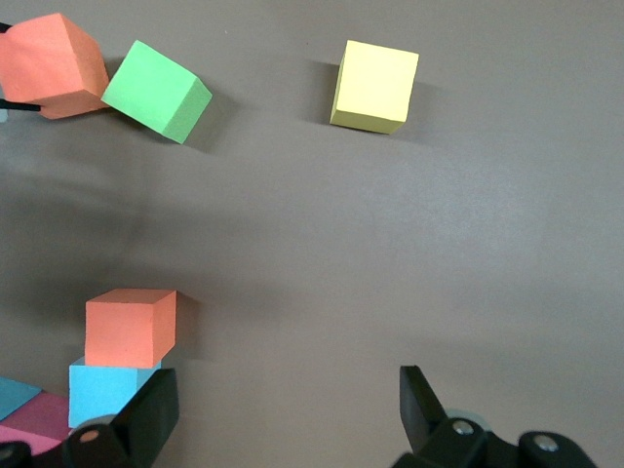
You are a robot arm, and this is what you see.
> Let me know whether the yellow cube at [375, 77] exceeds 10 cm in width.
no
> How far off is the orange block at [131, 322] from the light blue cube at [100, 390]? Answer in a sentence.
The segment joining the light blue cube at [100, 390] and the orange block at [131, 322] has a length of 7.0 cm.
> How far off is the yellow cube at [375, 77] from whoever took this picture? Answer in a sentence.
As far as I can tell, the yellow cube at [375, 77] is 32.5 cm from the camera.
